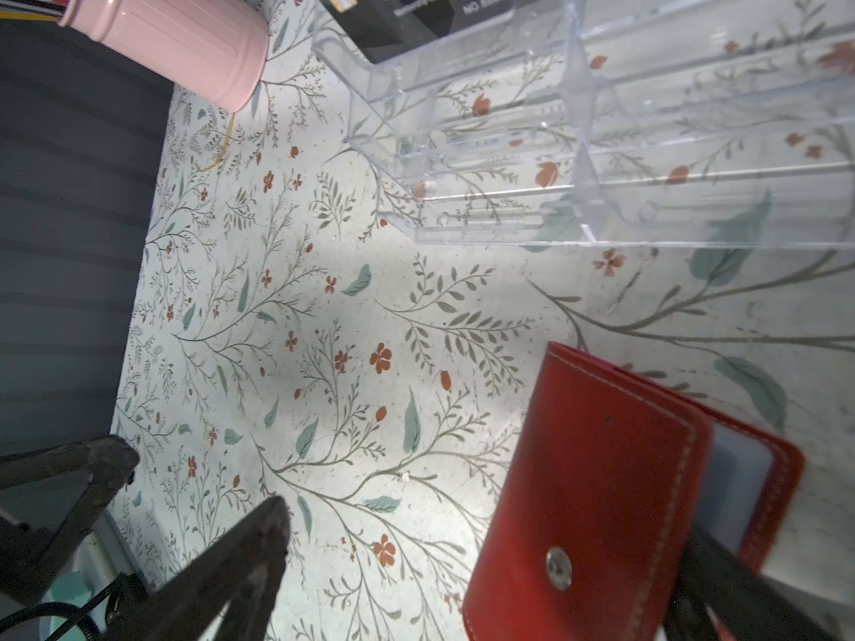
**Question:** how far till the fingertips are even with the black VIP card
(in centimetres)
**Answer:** About 11.3 cm along the axis.

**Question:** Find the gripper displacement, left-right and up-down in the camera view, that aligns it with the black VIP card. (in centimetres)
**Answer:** I'd say 3.4 cm left and 11.9 cm up.

